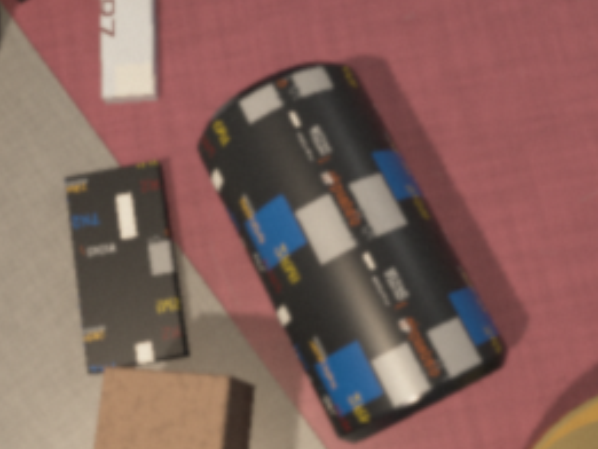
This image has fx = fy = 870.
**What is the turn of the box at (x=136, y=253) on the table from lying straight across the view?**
80 degrees

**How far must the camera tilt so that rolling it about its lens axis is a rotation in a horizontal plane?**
13 degrees

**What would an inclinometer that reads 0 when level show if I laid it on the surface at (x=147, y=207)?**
0 degrees

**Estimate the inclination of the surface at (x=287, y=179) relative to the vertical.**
72 degrees

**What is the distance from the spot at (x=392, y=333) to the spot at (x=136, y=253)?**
0.116 meters

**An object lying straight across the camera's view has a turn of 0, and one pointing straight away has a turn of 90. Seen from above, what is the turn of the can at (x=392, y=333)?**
64 degrees

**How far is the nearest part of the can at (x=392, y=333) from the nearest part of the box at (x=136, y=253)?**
0.024 meters

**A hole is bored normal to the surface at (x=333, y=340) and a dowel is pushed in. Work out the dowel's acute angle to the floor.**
52 degrees

